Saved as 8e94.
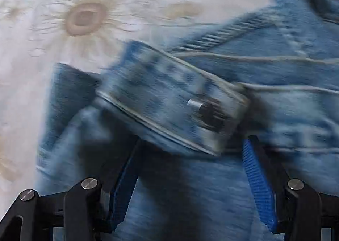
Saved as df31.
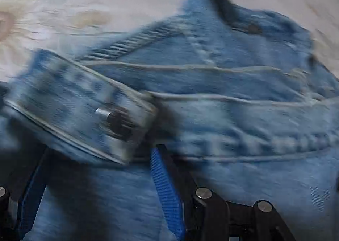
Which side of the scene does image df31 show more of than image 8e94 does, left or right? Right
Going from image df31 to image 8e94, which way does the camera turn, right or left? Left
